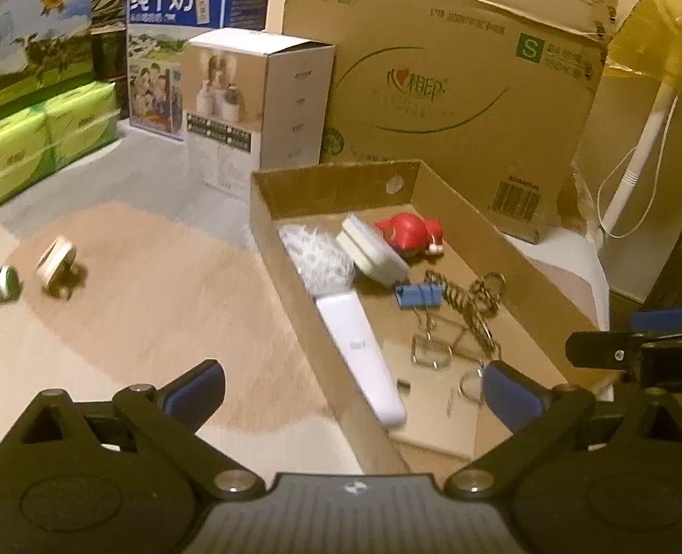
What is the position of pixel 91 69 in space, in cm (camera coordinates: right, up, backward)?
(-39.9, 32.2, -49.1)

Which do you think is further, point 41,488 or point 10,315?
point 10,315

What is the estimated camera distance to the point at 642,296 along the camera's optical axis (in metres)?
1.066

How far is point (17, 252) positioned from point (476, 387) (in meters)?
0.477

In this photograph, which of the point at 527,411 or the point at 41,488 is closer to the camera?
the point at 41,488

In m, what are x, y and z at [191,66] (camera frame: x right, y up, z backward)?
(-0.172, 0.238, -0.395)

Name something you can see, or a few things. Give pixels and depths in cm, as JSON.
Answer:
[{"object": "wall plug", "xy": [58, 266], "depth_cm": 29.8}]

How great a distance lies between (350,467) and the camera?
0.250 m

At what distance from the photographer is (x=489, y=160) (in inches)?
17.65

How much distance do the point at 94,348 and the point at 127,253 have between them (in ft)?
0.395

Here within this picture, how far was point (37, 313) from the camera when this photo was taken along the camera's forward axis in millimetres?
293

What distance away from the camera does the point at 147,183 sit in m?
0.472

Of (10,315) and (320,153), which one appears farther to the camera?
(320,153)

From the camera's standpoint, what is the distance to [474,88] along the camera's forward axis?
40.4cm

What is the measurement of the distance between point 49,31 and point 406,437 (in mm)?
660

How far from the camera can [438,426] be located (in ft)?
0.886

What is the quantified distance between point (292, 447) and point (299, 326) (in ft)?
0.318

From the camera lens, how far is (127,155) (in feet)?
1.711
